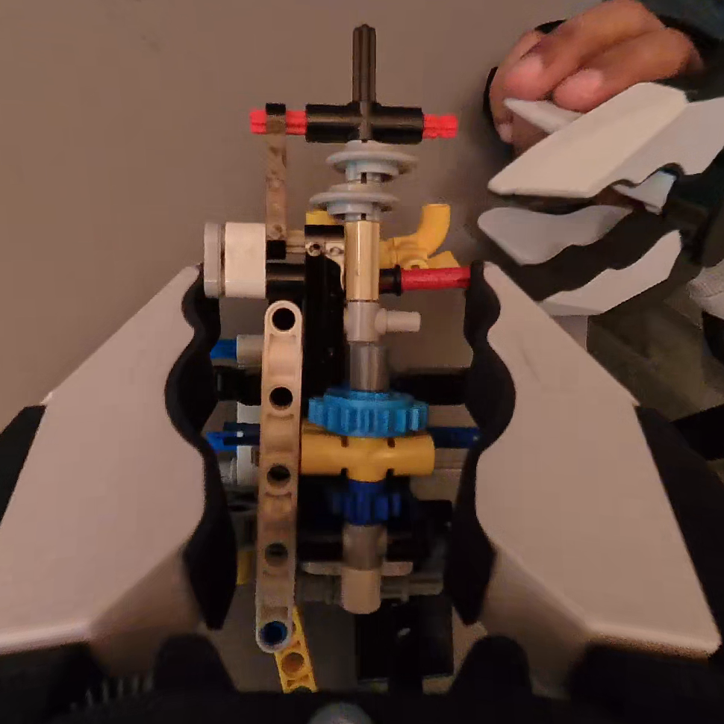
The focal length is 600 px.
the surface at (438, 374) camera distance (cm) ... 13.5
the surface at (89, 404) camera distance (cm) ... 9.1
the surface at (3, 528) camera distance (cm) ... 7.3
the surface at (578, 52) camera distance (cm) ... 21.2
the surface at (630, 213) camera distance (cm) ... 23.5
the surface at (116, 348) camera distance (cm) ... 10.3
